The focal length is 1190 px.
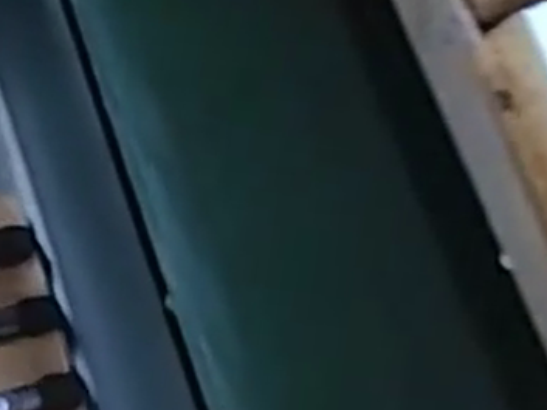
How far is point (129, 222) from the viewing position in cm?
66.9

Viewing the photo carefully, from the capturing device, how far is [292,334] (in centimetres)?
63.1

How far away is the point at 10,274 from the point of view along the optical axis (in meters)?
0.593

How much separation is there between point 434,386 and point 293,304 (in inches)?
3.39

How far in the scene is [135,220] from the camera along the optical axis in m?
0.669

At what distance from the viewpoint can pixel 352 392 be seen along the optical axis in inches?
24.22

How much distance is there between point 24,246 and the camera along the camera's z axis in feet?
1.982

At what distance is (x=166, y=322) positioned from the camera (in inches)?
25.70

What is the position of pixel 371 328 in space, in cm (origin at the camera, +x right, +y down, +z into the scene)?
(5.0, 6.5, 62.1)

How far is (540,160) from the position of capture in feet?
0.631

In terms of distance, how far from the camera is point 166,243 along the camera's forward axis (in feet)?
2.183

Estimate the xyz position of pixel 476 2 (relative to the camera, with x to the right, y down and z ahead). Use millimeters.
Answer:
(33, -33, 201)

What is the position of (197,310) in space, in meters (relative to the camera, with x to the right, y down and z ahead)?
(-0.042, 0.058, 0.650)
